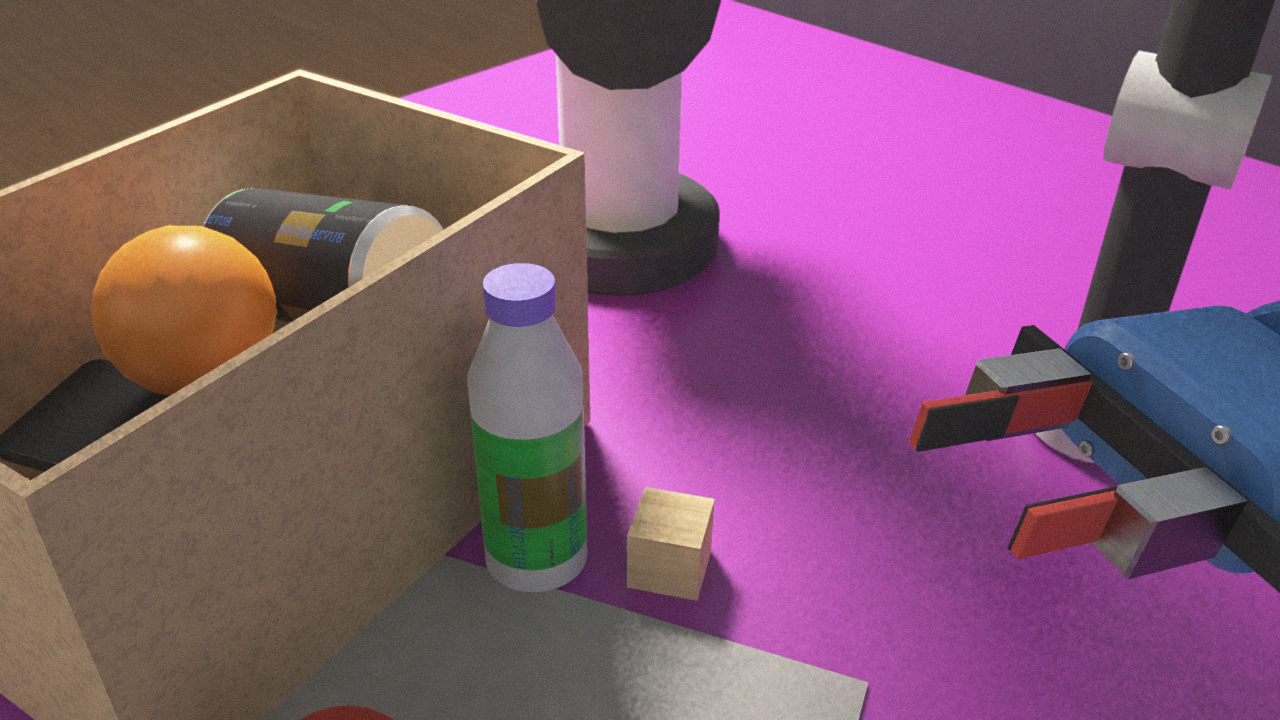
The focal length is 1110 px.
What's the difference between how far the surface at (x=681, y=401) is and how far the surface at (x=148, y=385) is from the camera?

18.4 centimeters

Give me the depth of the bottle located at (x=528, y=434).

48.1 centimeters

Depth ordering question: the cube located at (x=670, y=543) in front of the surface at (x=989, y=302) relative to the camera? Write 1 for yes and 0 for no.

1

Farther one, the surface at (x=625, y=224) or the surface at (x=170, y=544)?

the surface at (x=625, y=224)

